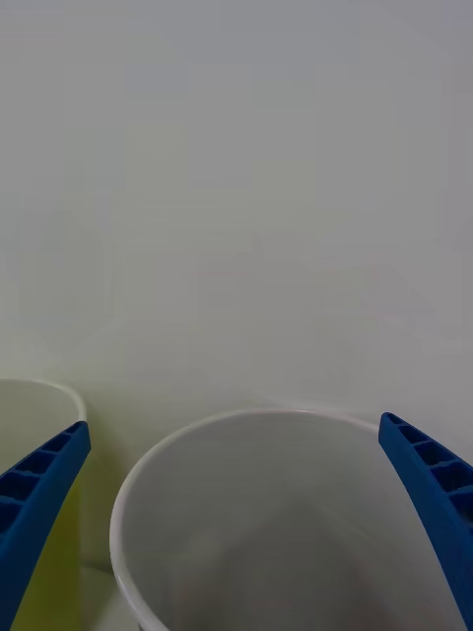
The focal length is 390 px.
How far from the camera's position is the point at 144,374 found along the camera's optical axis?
0.341 m

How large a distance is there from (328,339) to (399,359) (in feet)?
0.169

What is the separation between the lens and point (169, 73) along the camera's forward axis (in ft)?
0.883

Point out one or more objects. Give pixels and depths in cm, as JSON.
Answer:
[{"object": "light green bin", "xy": [34, 404], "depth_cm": 33.7}]

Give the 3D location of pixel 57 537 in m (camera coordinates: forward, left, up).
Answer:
(0.281, 0.130, -0.163)

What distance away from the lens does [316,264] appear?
0.277 m

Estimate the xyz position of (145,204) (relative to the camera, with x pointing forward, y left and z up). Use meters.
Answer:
(0.300, 0.070, 0.087)

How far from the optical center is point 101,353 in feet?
1.140

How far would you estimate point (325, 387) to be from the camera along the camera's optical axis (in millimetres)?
297

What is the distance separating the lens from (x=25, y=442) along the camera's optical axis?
1.123ft

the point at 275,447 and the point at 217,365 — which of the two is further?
the point at 217,365

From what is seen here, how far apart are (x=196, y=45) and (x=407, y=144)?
0.511 feet

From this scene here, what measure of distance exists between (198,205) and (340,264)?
0.113 metres

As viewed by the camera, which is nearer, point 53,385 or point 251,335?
point 251,335

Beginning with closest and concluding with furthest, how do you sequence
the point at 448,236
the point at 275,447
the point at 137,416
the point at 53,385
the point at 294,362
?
the point at 448,236
the point at 275,447
the point at 294,362
the point at 53,385
the point at 137,416

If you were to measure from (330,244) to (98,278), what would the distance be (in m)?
0.193

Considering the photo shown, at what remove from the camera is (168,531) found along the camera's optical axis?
0.238 m

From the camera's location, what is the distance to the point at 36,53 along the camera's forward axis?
28.8cm
